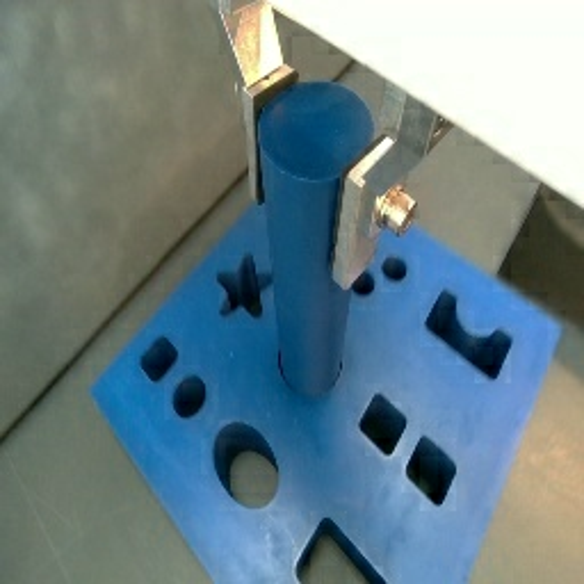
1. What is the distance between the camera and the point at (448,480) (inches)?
approx. 8.4 inches
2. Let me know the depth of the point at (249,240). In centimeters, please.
approx. 28.8 centimeters
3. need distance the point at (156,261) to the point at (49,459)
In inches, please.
approx. 5.9 inches
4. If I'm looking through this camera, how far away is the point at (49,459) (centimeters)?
approx. 27.4 centimeters
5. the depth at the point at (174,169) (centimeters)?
approx. 34.5 centimeters
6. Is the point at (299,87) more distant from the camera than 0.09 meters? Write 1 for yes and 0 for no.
1
